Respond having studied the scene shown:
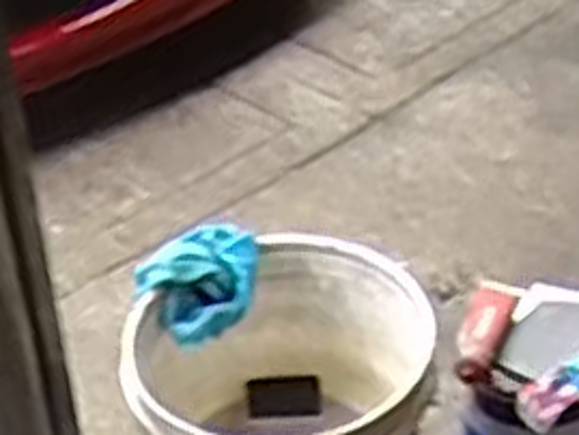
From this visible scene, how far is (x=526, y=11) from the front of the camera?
2791 mm

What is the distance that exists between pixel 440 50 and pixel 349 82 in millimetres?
186

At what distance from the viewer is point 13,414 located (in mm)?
1388

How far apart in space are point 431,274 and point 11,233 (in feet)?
2.868

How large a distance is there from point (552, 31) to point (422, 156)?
651mm

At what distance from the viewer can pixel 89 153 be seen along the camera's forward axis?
92.88 inches

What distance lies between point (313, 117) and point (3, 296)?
1.141 m

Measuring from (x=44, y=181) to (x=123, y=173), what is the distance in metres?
0.132

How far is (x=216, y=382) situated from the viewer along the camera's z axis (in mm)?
1603

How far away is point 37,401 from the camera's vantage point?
1.377 metres

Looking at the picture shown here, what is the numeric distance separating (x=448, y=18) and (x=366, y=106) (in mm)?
359

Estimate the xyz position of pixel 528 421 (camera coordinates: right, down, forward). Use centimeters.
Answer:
(24.5, 20.9, 144.0)

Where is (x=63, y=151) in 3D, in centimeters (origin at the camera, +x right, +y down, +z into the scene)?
(-37.8, -10.9, 237.1)

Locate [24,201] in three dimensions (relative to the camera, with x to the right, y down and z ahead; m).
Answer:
(-0.234, -0.014, 1.252)

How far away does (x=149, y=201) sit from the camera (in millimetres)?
2184

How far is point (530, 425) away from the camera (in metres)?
1.435

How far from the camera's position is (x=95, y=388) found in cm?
174.8

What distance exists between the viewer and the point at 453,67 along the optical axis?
8.184ft
